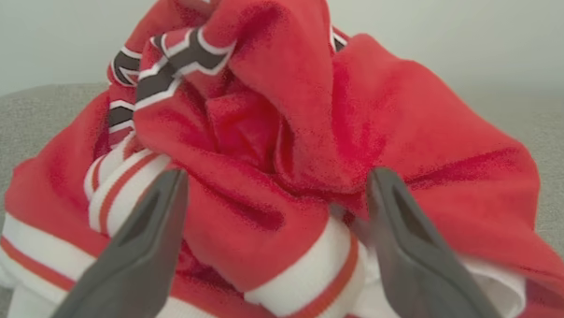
Give me the direct distance from point (209, 133) to point (438, 11). Measure in centimeters. No need to be exact. Say it as you would aloud.
Answer:
forty centimetres
Give the depth of point (438, 11) relative to the camera. Measure in centimeters. No need to be exact. Say it as you would aloud.
Answer:
forty-five centimetres
Taking 20 centimetres as the threshold, is point (75, 13) beyond it from the camera?
Answer:
yes
Camera-to-point (55, 63) range? Measure in centimeters. No need to be exact. Say it as you would aloud.
Answer:
forty-one centimetres
Point (209, 133) is how far from the camera? Measure in centimeters. No need to be exact. Say it as you would aloud.
Answer:
thirteen centimetres
distance camera point (164, 134)
Measure in centimeters. No need to be exact. Say it as you would aloud.
Answer:
thirteen centimetres
distance camera point (166, 145)
Measure in centimeters. No need to be exact. Say it as you would aloud.
Answer:
twelve centimetres
